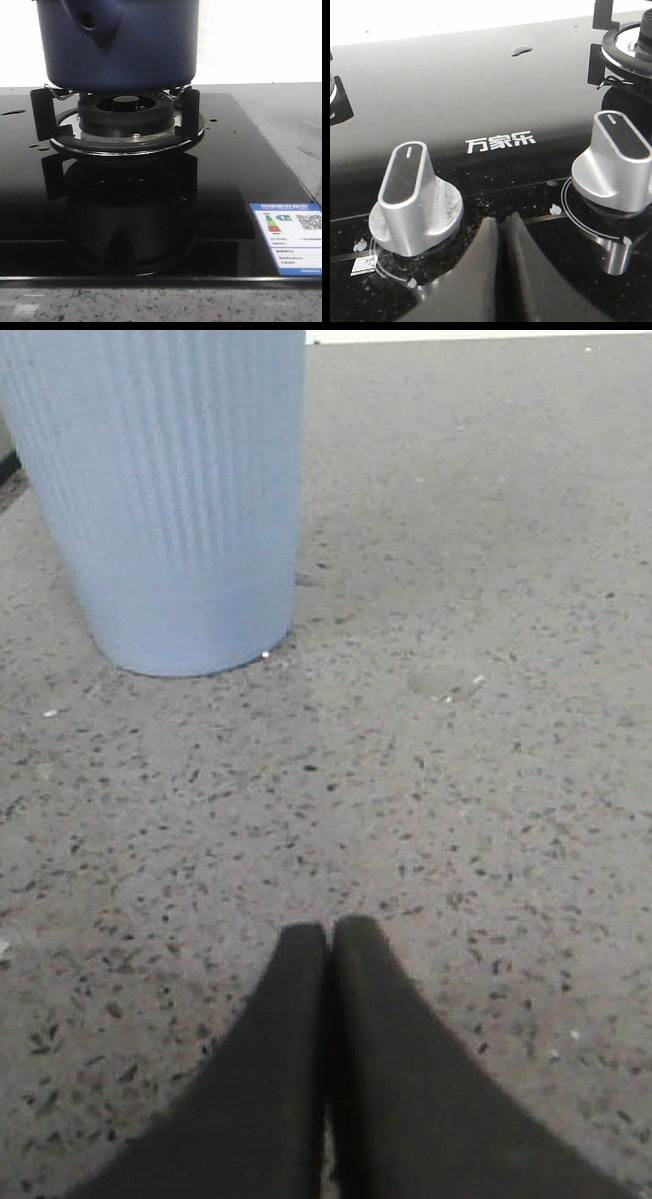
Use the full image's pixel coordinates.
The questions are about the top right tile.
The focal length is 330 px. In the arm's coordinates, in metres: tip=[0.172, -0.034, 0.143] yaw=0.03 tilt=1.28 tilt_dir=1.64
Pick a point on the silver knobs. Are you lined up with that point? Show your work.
Silver knobs: pixel (414, 197)
Where the gripper would land if it went straight down: (508, 299)
Offset right in the picture ≈ -0.033 m
Offset up in the picture ≈ 0.020 m
Picture right, in the arm's axes = (cos(yaw), sin(yaw)) = (cos(0.03), sin(0.03)) = (1.000, 0.030)
Picture up, in the arm's axes = (-sin(yaw), cos(yaw)) = (-0.030, 1.000)
Move = offset right × picture right + offset up × picture up = -0.033 × (1.000, 0.030) + 0.020 × (-0.030, 1.000) = (-0.034, 0.019) m
Goal = tip + move = (0.172, -0.034) + (-0.034, 0.019) = (0.138, -0.015) m
Length of the move = √((-0.034)² + 0.019²) = 0.039 m
Lined up (within 0.02 m)? 0.039 ≥ 0.02, so no
